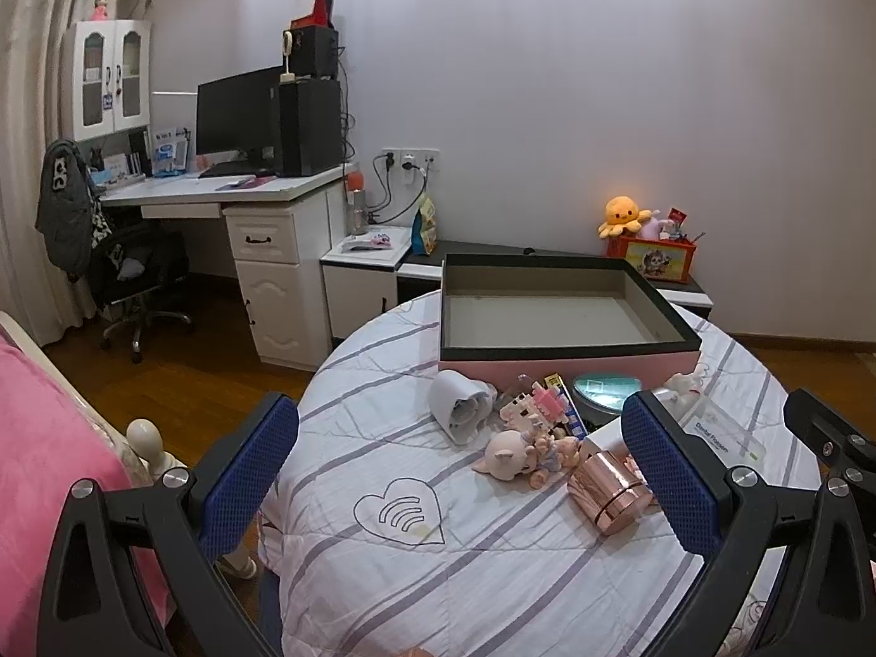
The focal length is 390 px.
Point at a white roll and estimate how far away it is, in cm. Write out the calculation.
Position in the image: (460, 403)
Endpoints: (428, 396), (484, 419)
Apparent span = √((484 − 428)² + (419 − 396)²) = 61 px
Real span ≈ 5.4 cm
Depth = focal length × real span ÷ apparent span = 390 × 5.4 ÷ 61 = 34.5 cm
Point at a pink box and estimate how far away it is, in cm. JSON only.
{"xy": [537, 317], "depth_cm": 50.7}
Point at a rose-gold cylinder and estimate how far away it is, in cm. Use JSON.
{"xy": [604, 489], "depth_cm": 23.1}
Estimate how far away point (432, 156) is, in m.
1.560
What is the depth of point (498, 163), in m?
1.527
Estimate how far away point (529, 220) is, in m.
1.600
